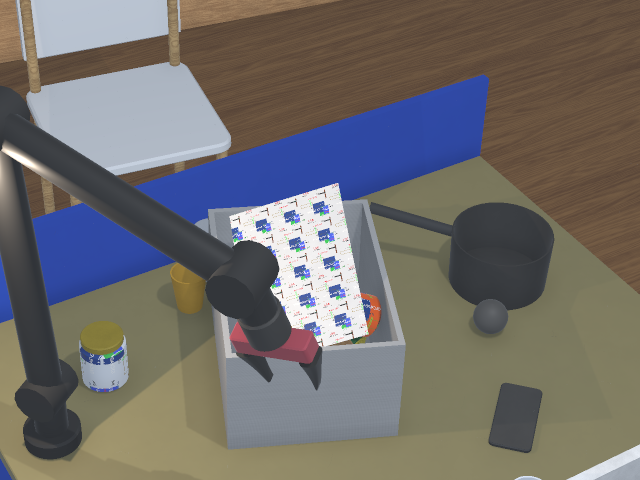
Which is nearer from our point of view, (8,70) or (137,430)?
(137,430)

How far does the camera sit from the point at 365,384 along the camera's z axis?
238.9cm

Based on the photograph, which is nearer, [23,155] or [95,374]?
[23,155]

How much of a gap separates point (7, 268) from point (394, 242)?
961mm

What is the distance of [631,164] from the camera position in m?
4.271

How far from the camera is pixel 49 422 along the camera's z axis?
2.384 metres

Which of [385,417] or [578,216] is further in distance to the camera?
[578,216]

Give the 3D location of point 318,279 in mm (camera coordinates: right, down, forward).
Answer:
(-3, 69, 2451)

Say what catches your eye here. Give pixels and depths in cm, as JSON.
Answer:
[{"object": "pot", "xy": [493, 244], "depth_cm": 288.7}, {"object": "phone", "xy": [515, 418], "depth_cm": 250.9}]

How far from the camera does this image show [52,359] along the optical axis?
2.310 m

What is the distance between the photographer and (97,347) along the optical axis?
8.131ft

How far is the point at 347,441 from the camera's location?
2.467 metres

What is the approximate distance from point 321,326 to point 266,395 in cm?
15.3

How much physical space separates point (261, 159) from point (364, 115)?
25.1cm

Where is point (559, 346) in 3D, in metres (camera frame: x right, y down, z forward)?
(0.455, 0.202, 2.670)

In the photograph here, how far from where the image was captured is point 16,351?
8.597 ft

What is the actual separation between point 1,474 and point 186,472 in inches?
27.33

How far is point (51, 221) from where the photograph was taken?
2622mm
